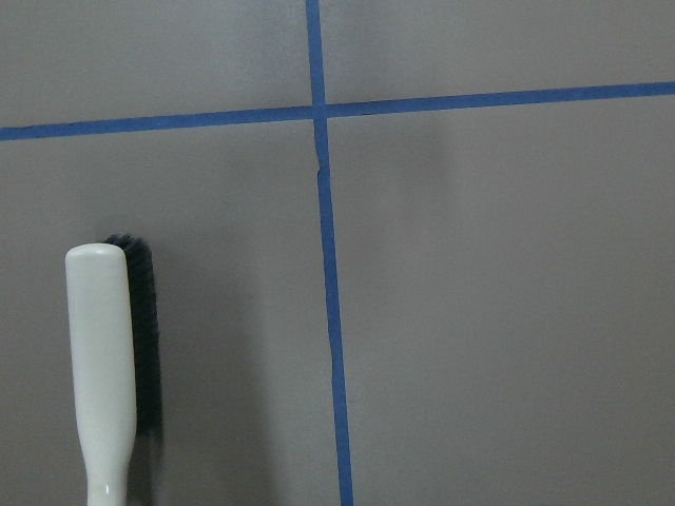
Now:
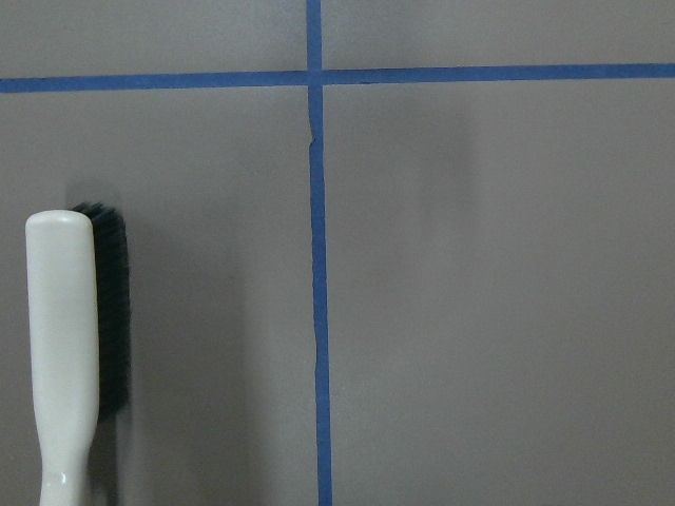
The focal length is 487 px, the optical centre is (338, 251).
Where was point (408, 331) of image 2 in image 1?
[416, 339]
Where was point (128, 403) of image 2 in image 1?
[159, 419]
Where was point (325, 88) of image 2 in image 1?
[329, 120]
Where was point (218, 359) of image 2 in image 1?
[241, 374]
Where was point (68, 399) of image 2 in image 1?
[108, 416]
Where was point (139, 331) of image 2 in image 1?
[167, 351]
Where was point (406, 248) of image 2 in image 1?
[410, 262]
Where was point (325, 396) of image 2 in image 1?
[342, 404]
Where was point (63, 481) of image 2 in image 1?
[107, 492]
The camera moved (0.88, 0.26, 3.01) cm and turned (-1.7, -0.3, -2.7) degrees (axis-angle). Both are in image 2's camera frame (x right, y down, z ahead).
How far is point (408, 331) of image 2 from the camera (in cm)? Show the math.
Match in image 1: (416, 339)
Lens distortion: small
Without the rotation = (416, 339) rotated by (1.7, 0.3, 2.7) degrees = (414, 328)
Parallax in x = 414 - 408 = 6 px, too small to triangulate
Depth by eye ≈ 35.1 cm
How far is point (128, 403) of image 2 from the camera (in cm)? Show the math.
Match in image 1: (159, 419)
Lens distortion: small
Without the rotation = (159, 419) rotated by (1.7, 0.3, 2.7) degrees = (156, 394)
Parallax in x = 156 - 128 = 28 px
Pixels from centre = 156 - 338 = -182 px
Depth = (focal length · move right - pixels from centre · move ahead) / parallax = (487 · 0.88 - (-182) · 3.01) / 28 = (428.56 - (-547.82)) / 28 = 976.38 / 28 = 34.9 cm
